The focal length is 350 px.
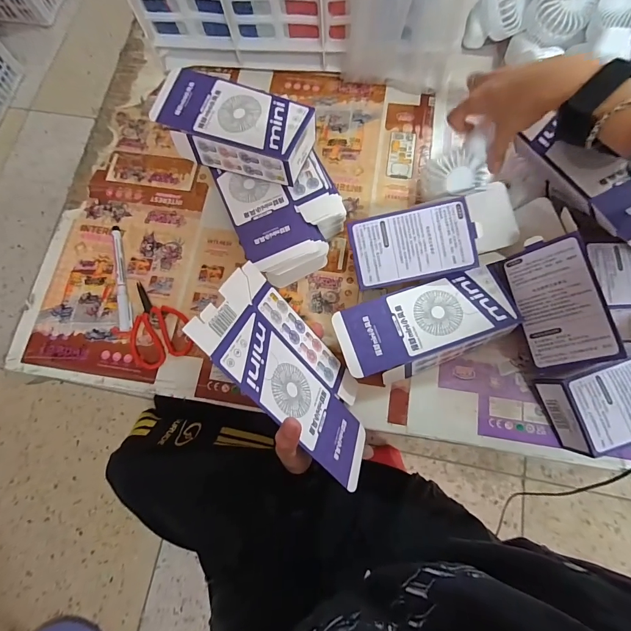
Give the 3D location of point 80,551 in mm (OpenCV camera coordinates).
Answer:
(-690, 694, 1029)

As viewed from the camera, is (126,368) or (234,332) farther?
(126,368)

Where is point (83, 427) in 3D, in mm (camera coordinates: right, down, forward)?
(-738, 356, 1115)

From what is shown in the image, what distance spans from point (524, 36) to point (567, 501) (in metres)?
1.115

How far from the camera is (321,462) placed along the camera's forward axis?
1.056ft

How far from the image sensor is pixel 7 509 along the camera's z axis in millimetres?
1066

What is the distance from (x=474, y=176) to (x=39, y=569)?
148.5 centimetres

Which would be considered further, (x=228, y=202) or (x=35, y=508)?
(x=35, y=508)

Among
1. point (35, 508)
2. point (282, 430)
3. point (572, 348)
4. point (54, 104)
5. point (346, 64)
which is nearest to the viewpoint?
point (282, 430)

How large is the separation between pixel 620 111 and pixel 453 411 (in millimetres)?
308

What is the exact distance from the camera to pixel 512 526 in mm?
975

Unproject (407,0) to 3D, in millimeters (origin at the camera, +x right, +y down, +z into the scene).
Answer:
(95, -327, 365)

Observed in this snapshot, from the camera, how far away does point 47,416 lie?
44.81 inches

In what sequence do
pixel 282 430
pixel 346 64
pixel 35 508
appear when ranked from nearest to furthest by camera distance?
pixel 282 430 < pixel 346 64 < pixel 35 508

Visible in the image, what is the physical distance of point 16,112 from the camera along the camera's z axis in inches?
57.49

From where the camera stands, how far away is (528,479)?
1.009 meters

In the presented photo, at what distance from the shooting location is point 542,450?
1.251ft

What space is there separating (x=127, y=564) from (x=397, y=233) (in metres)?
1.206

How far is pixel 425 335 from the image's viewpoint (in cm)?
37.9

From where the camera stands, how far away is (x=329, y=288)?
447mm

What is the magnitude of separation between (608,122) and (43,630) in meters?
1.613

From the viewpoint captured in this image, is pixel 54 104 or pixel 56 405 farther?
pixel 54 104

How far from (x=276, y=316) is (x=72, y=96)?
1812mm
